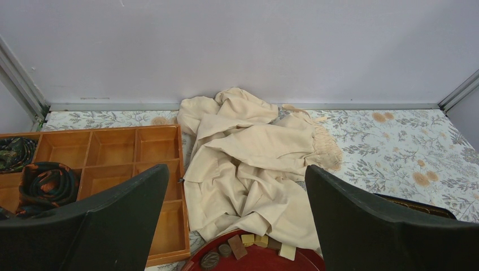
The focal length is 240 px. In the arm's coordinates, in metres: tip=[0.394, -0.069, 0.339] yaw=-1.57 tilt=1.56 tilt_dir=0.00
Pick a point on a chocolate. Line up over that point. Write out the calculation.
Chocolate: pixel (210, 259)
Where the gripper would land: below the image
Error right in the image ≈ 0.001 m
Error up in the image ≈ 0.017 m
Image right, in the arm's axes = (cos(yaw), sin(yaw)) = (cos(-1.57), sin(-1.57)) = (0.001, -1.000)
Image up, in the arm's axes = (-sin(yaw), cos(yaw)) = (1.000, 0.001)
Move = error right × image right + error up × image up = 0.001 × (0.001, -1.000) + 0.017 × (1.000, 0.001) = (0.017, -0.001) m
Goal = tip + move = (0.394, -0.069) + (0.017, -0.001) = (0.411, -0.070) m
Distance to move = √(0.017² + (-0.001)²) = 0.017 m
Lined up already (within 0.02 m)? 0.017 < 0.02, so yes
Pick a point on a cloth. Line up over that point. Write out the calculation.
Cloth: pixel (253, 155)
Where the gripper would land: below the image
Error right in the image ≈ 0.070 m
Error up in the image ≈ 0.203 m
Image right, in the arm's axes = (cos(yaw), sin(yaw)) = (cos(-1.57), sin(-1.57)) = (0.001, -1.000)
Image up, in the arm's axes = (-sin(yaw), cos(yaw)) = (1.000, 0.001)
Move = error right × image right + error up × image up = 0.070 × (0.001, -1.000) + 0.203 × (1.000, 0.001) = (0.203, -0.070) m
Goal = tip + move = (0.394, -0.069) + (0.203, -0.070) = (0.597, -0.139) m
Distance to move = √(0.203² + (-0.070)²) = 0.215 m
Lined up already (within 0.02 m)? 0.215 ≥ 0.02, so no
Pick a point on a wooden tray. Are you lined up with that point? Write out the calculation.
Wooden tray: pixel (108, 154)
Where the gripper would land: below the image
Error right in the image ≈ -0.222 m
Error up in the image ≈ 0.206 m
Image right, in the arm's axes = (cos(yaw), sin(yaw)) = (cos(-1.57), sin(-1.57)) = (0.001, -1.000)
Image up, in the arm's axes = (-sin(yaw), cos(yaw)) = (1.000, 0.001)
Move = error right × image right + error up × image up = -0.222 × (0.001, -1.000) + 0.206 × (1.000, 0.001) = (0.206, 0.222) m
Goal = tip + move = (0.394, -0.069) + (0.206, 0.222) = (0.600, 0.153) m
Distance to move = √(0.206² + 0.222²) = 0.303 m
Lined up (within 0.02 m)? 0.303 ≥ 0.02, so no
